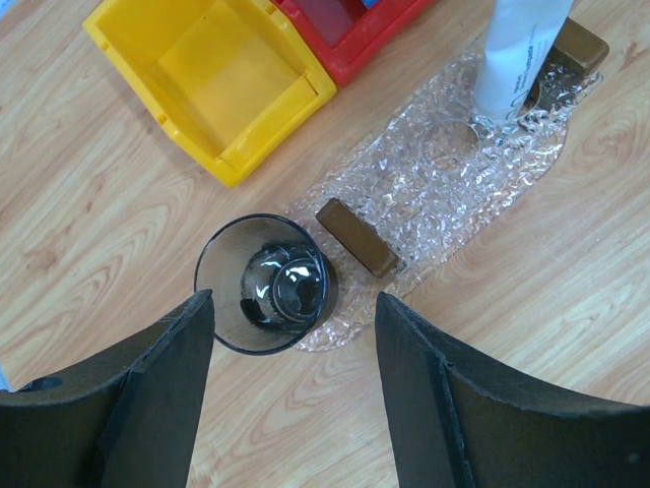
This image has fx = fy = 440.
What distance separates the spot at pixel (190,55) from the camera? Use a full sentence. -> Seen from the camera, the spot at pixel (190,55) lies at a depth of 0.416 metres.
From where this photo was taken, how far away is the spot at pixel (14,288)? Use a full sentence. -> Looking through the camera, the spot at pixel (14,288) is about 0.427 metres away.
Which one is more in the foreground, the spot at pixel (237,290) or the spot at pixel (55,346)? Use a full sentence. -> Weighing the spot at pixel (237,290) against the spot at pixel (55,346) for camera distance, the nearer is the spot at pixel (237,290).
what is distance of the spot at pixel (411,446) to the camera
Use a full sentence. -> Seen from the camera, the spot at pixel (411,446) lies at a depth of 0.103 metres.
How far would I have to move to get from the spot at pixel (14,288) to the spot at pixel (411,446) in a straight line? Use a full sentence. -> The spot at pixel (411,446) lies at a distance from the spot at pixel (14,288) of about 0.469 metres.
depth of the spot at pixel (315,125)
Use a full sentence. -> The spot at pixel (315,125) is at a depth of 0.380 metres.
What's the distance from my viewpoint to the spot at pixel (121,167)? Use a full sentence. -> In this image, the depth of the spot at pixel (121,167) is roughly 0.418 metres.
